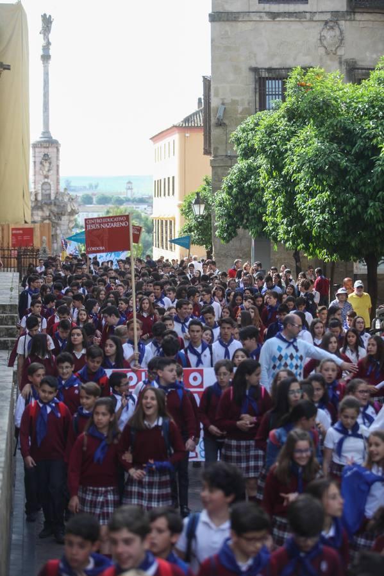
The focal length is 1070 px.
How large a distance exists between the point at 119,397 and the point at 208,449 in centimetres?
97

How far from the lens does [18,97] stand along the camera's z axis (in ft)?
61.7

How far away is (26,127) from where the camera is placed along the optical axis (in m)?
18.9

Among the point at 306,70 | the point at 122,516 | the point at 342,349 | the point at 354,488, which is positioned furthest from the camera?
the point at 306,70

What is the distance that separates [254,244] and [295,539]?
3135cm

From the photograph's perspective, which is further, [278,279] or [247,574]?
[278,279]

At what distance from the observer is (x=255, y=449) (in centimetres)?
920

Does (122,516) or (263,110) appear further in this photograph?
(263,110)

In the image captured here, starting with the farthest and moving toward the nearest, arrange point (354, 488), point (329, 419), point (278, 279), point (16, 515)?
point (278, 279), point (16, 515), point (329, 419), point (354, 488)

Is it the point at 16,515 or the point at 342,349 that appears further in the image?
the point at 342,349

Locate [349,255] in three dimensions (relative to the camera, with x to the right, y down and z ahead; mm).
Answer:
(3518, -722, 23969)

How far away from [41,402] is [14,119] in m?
10.2

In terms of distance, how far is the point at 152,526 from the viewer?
5.52 metres

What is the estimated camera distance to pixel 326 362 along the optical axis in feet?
31.9

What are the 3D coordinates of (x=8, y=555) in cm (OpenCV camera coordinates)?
(-146, 213, 855)

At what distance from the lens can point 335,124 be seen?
23.5 meters

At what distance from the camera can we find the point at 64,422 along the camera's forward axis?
932cm

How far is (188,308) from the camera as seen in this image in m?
14.5

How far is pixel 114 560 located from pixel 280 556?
846 millimetres

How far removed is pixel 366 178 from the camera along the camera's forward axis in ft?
75.3

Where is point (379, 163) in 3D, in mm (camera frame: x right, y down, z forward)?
(3895, -2594, 22359)

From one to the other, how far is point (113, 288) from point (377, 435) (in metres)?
14.0

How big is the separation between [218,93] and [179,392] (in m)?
29.5
